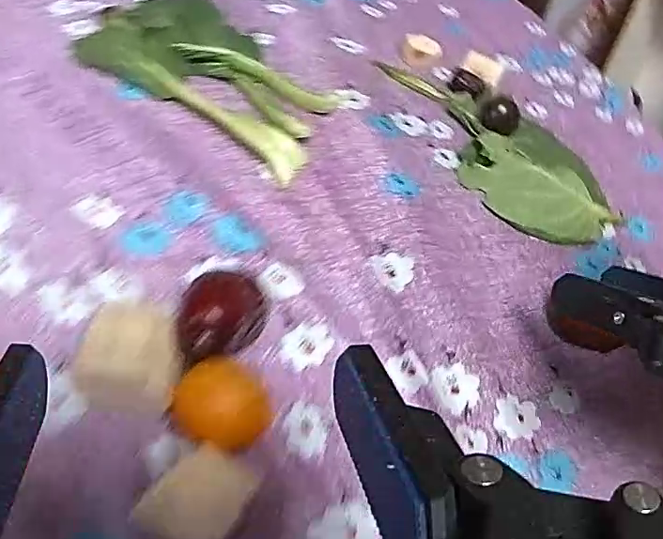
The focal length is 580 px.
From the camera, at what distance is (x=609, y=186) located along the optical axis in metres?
0.391

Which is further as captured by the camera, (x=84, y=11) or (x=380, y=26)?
(x=380, y=26)

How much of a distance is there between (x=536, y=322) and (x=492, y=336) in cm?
3.3

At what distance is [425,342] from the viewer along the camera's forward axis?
252 mm

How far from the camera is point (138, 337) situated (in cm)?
18.2

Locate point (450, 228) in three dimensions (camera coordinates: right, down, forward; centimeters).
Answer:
(6.4, -2.1, 30.7)

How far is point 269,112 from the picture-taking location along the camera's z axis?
0.316 meters

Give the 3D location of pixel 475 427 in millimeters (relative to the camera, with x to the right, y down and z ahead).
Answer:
(62, 66, 231)

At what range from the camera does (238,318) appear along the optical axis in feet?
0.621

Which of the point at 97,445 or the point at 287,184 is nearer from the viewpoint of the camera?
the point at 97,445

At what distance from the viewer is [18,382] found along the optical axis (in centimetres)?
9.8

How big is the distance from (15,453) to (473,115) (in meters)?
0.365

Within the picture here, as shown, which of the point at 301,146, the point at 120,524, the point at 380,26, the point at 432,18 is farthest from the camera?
the point at 432,18

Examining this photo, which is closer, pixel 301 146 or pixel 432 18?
pixel 301 146

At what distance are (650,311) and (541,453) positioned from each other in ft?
0.247

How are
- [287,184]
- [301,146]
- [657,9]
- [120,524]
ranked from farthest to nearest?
[657,9] → [301,146] → [287,184] → [120,524]

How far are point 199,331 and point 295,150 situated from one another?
143mm

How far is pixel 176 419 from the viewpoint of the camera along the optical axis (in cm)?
17.9

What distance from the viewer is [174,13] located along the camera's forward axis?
34.3cm

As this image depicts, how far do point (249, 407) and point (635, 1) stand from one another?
1.442 meters

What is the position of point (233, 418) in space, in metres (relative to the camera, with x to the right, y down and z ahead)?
(-0.030, 0.048, 0.178)

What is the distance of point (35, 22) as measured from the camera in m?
0.333

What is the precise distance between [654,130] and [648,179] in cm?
9.2
